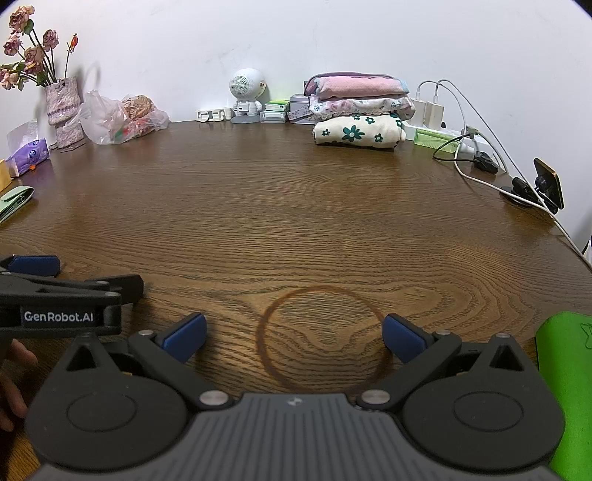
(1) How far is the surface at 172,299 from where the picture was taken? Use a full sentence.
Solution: The depth of the surface at 172,299 is 6.8 in.
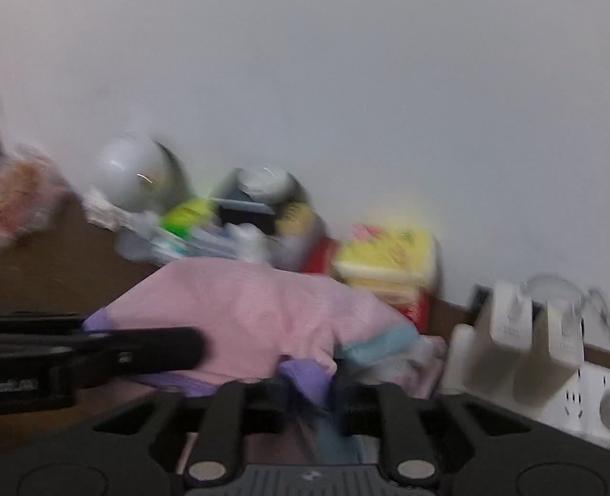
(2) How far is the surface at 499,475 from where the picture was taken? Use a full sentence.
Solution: The depth of the surface at 499,475 is 1.7 in.
